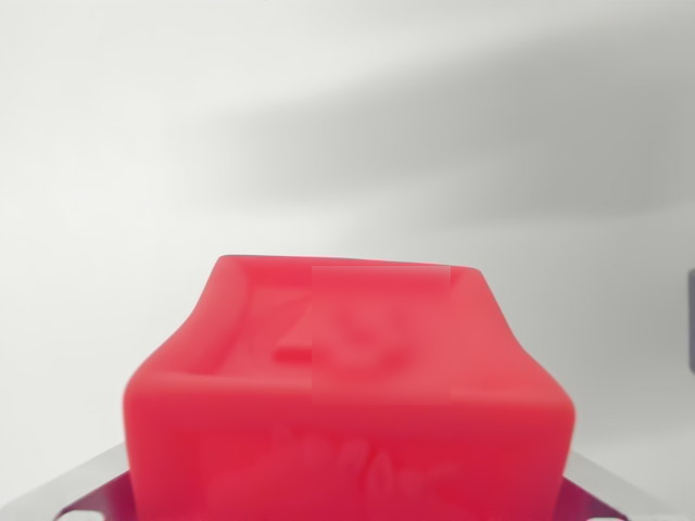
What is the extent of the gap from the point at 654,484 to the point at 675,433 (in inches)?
1.28

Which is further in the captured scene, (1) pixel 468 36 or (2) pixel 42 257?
(2) pixel 42 257

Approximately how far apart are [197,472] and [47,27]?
0.770 ft

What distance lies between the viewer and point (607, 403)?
0.28 metres

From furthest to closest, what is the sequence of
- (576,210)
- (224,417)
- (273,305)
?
(576,210) → (273,305) → (224,417)

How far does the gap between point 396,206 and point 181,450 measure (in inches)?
7.72

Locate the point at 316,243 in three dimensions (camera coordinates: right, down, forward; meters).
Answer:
(-0.018, -0.009, 0.262)

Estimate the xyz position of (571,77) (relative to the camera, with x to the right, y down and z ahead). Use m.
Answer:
(0.093, -0.080, 0.239)

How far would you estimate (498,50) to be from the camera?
0.774 feet

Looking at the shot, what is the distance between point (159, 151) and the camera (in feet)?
0.82

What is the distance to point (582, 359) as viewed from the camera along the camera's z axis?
0.28 m

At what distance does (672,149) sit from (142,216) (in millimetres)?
243

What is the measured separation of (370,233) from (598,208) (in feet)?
0.35

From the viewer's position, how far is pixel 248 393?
6.8cm

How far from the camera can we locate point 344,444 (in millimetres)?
70

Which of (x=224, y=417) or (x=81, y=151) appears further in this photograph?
(x=81, y=151)

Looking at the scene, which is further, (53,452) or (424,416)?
(53,452)

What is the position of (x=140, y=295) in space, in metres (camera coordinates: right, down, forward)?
(-0.105, 0.016, 0.270)

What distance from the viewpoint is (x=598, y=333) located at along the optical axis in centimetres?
27.3

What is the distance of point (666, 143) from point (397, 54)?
0.13 metres

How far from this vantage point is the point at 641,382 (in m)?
0.28

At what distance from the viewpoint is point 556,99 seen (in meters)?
0.24

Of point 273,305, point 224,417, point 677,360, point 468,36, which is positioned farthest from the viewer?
point 677,360
